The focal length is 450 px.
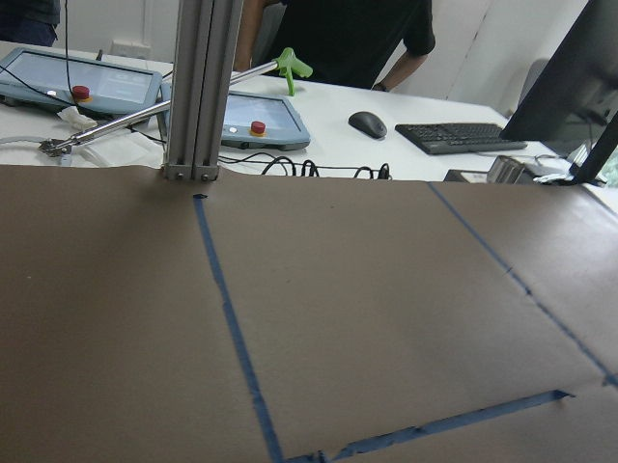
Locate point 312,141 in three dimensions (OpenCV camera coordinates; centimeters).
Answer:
(0.7, -21.1, 102.1)

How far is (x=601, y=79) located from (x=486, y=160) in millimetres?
323

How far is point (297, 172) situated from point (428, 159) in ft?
1.39

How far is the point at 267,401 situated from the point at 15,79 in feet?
2.60

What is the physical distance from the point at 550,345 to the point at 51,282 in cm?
53.2

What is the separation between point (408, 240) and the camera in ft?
2.02

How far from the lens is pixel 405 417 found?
1.289 ft

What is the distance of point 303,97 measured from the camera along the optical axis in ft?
4.02

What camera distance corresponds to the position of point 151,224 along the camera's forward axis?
0.50 meters

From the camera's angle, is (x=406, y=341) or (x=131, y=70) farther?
(x=131, y=70)

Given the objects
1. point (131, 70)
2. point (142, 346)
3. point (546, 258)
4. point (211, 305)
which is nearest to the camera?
point (142, 346)

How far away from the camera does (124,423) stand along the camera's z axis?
12.90 inches

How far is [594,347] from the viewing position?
1.754ft

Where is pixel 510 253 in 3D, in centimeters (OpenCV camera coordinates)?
(29.4, 2.8, 65.7)

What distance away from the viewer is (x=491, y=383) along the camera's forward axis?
44.9 centimetres

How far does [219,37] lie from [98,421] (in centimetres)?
38.3

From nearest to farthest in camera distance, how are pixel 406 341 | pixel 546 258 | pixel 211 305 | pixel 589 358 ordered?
pixel 211 305 < pixel 406 341 < pixel 589 358 < pixel 546 258

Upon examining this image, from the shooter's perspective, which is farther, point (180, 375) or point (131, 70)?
point (131, 70)

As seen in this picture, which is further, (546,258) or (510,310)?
(546,258)

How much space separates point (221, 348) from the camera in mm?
400

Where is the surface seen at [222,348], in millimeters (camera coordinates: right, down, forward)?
(-77, 102, 400)

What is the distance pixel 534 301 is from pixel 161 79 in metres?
0.86

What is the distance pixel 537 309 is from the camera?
567 mm
